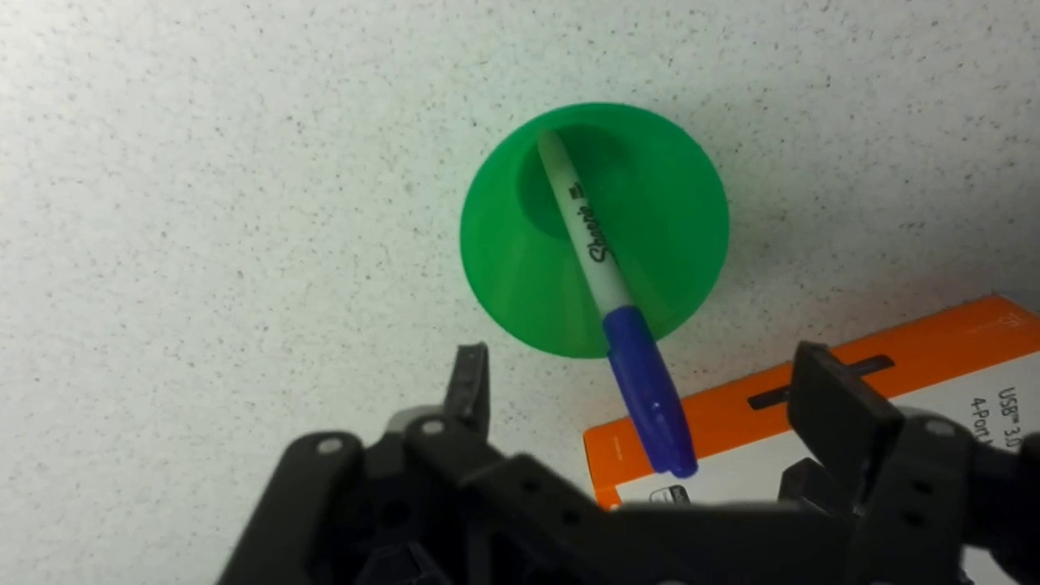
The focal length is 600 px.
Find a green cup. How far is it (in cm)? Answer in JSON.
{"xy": [647, 175], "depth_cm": 21.8}
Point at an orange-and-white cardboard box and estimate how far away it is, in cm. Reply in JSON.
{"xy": [951, 362], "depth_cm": 23.6}
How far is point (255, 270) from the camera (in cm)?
26.3
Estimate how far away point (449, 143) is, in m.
0.240
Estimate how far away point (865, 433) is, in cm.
12.8
